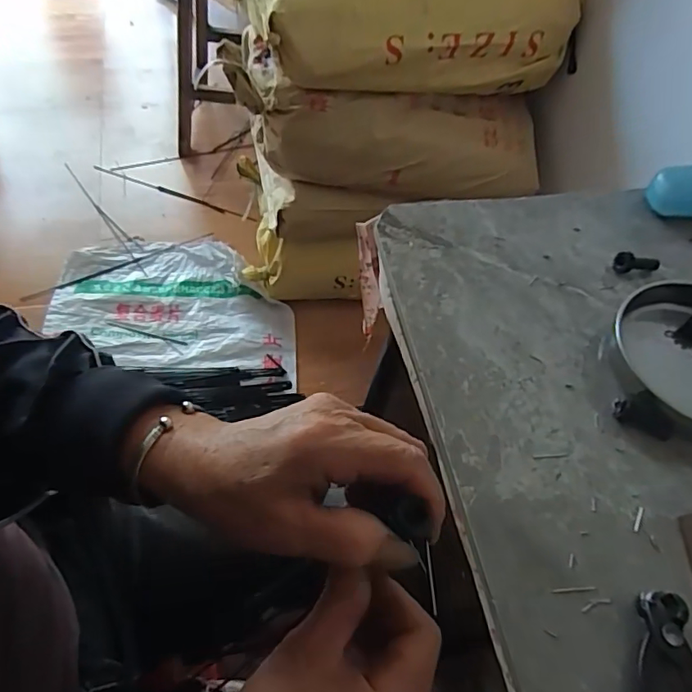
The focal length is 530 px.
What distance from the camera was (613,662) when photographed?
0.316m

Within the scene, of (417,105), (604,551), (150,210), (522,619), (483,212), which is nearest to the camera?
(522,619)

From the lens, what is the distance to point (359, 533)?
213mm

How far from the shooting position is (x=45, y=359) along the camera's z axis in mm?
288

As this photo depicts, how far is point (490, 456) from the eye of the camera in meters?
0.387

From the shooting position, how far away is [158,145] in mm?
1845

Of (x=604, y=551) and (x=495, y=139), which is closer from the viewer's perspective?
(x=604, y=551)

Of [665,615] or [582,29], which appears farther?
[582,29]

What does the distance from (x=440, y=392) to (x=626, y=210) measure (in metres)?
0.316

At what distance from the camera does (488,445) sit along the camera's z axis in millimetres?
393

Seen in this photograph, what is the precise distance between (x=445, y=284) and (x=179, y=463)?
30.8 cm

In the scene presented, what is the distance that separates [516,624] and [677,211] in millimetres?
436

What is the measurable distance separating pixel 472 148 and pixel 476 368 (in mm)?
942

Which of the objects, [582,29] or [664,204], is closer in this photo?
[664,204]

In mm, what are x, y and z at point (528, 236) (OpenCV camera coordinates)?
(168, -98, 527)

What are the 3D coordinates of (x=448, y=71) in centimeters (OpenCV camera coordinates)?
(19.4, -52.8, 112.5)

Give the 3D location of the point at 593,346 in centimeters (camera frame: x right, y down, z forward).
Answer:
(20.1, 0.4, 45.9)

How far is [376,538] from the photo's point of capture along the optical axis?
0.705 feet

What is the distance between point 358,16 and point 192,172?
38.46 inches

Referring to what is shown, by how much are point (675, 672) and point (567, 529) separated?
0.313ft

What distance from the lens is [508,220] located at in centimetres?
53.5

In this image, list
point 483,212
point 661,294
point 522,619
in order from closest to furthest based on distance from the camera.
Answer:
1. point 522,619
2. point 661,294
3. point 483,212

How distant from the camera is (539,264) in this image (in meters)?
0.507
